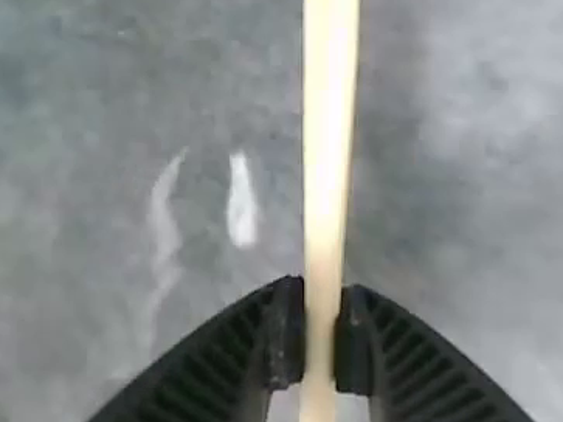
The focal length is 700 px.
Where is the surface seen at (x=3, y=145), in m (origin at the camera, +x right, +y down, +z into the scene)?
(-0.051, -0.012, 0.138)

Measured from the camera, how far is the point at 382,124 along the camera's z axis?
12.9 cm

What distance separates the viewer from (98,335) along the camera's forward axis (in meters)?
0.15

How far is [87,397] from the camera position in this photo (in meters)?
0.16

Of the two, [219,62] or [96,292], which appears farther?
[96,292]

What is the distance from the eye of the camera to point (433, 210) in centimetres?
13.4

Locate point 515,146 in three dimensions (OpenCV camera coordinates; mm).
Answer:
(44, -12, 127)

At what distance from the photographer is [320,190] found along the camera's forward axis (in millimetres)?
126

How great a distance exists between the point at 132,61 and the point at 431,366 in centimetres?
7.5

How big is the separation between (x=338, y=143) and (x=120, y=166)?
0.04m

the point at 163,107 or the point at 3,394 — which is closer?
the point at 163,107

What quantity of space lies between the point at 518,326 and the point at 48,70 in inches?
4.07

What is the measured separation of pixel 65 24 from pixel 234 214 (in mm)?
45

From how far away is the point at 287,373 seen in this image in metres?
0.12

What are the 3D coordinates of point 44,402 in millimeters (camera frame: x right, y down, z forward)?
(-50, 41, 159)

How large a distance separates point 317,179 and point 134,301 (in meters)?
0.05

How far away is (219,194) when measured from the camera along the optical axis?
137 millimetres

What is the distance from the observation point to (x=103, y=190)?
14.0 cm

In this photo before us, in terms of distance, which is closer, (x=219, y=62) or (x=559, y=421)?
(x=219, y=62)

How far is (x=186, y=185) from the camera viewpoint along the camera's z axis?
13.7 cm

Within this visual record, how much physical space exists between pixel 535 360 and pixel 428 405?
57 mm
